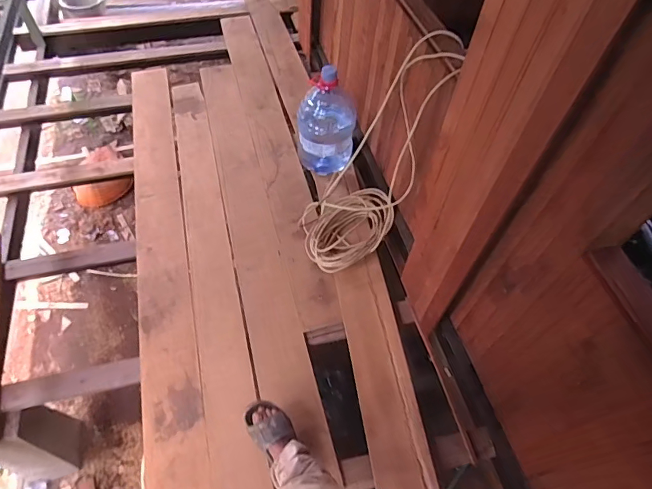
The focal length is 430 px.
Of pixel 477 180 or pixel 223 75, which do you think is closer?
pixel 477 180

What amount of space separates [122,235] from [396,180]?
1.832 meters

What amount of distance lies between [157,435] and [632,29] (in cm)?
148.6

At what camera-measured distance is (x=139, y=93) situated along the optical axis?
2214mm

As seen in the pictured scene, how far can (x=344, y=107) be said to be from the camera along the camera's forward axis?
5.726ft

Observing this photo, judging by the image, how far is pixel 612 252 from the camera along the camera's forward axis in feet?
2.735

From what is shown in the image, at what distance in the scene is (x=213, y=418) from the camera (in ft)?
4.445

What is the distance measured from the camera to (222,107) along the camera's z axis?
218.6 cm

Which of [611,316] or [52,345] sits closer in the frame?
[611,316]

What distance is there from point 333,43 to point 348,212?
0.899 metres

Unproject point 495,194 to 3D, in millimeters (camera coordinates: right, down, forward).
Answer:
(394, -116, 1027)

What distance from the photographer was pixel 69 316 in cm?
234.7

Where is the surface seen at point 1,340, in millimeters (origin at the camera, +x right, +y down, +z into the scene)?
(-1235, 367, 1569)

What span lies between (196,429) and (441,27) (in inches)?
55.93

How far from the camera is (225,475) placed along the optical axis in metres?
1.256

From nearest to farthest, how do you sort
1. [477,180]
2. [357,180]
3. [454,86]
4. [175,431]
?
1. [477,180]
2. [454,86]
3. [175,431]
4. [357,180]

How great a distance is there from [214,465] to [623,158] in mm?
1276

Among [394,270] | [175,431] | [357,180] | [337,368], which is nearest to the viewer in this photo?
[175,431]

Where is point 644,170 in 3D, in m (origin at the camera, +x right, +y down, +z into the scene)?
(0.507, -0.117, 0.717)

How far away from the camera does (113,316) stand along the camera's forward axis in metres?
2.307

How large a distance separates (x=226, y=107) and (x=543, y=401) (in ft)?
6.131

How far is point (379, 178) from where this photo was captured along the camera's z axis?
1.863 m
